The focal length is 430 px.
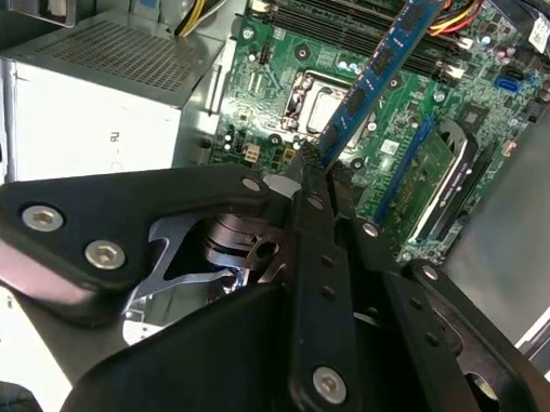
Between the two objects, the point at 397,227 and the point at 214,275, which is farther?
the point at 397,227

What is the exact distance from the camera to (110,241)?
7.9 cm

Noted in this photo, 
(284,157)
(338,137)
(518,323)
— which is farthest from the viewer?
(284,157)

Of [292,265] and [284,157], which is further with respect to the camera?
[284,157]

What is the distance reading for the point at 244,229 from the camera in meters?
0.115

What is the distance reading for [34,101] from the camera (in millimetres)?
204

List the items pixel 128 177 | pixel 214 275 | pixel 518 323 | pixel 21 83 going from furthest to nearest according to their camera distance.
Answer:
pixel 518 323 > pixel 21 83 > pixel 214 275 > pixel 128 177

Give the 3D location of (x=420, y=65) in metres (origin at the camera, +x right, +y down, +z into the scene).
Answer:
(0.109, -0.105, 0.318)

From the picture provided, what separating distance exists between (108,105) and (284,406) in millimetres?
179

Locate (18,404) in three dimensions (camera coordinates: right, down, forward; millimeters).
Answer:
(-1281, 997, 2154)

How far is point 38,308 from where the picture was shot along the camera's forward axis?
7.2 cm

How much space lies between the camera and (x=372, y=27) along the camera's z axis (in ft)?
1.009

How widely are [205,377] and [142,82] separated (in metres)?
0.184

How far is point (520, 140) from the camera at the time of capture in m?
0.351

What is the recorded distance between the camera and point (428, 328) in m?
0.086

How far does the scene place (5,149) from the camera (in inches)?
8.36

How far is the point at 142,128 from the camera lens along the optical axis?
0.686ft

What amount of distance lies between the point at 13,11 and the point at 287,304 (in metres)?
0.183

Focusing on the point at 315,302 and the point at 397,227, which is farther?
the point at 397,227

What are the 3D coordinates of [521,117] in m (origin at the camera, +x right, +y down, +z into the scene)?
(0.197, -0.071, 0.337)

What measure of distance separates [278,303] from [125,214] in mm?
35

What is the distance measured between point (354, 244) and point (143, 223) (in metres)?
0.055

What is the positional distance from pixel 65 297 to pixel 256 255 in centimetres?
5.6
